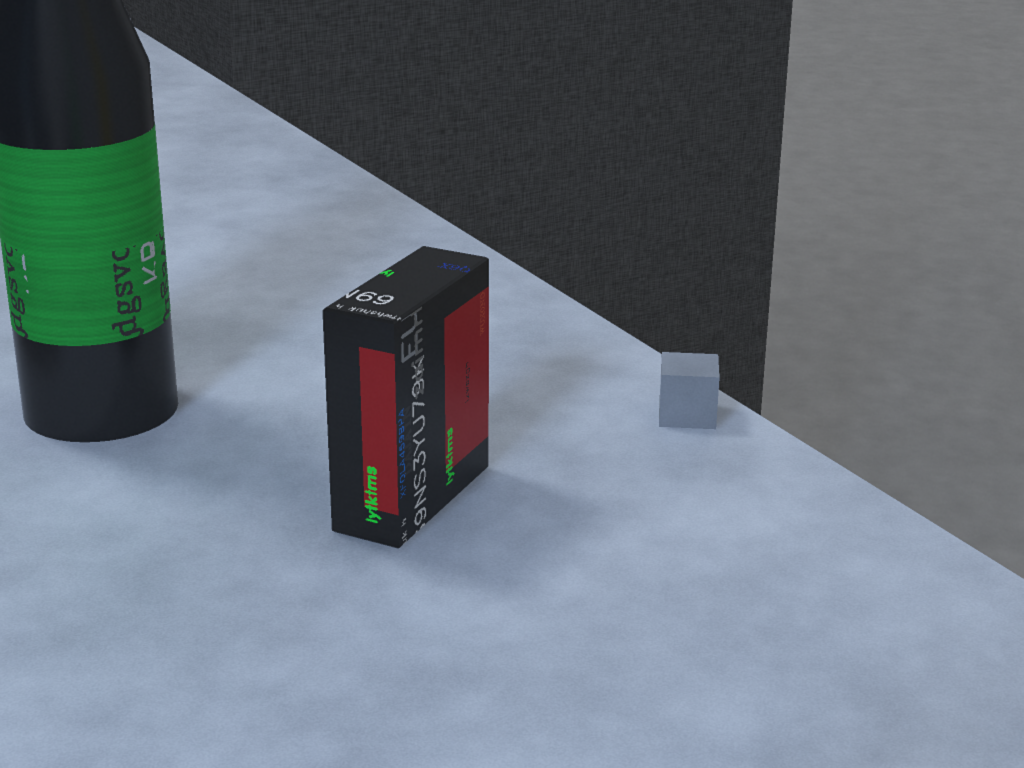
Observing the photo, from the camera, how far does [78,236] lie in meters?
0.603

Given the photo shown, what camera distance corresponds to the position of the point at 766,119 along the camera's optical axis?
1731 millimetres

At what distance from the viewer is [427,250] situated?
1.936ft

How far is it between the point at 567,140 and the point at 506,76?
98 mm

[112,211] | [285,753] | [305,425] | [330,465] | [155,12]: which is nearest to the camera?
[285,753]

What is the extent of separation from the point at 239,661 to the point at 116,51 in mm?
225

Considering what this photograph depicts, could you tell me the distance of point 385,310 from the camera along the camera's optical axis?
1.768ft

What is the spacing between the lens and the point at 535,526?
58.0 cm

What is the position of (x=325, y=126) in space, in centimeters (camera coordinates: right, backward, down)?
(-16.5, -148.3, -22.8)

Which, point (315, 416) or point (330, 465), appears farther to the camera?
point (315, 416)

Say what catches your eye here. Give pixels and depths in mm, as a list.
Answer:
- cube (689, 390): 645 mm

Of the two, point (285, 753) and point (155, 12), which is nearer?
point (285, 753)

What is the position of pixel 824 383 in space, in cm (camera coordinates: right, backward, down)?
(53.3, -285.6, -0.1)

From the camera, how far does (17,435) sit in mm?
642

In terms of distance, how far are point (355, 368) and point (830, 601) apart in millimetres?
171

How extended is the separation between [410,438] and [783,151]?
12.002 ft

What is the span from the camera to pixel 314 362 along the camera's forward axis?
706mm

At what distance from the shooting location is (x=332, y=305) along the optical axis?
1.780 feet
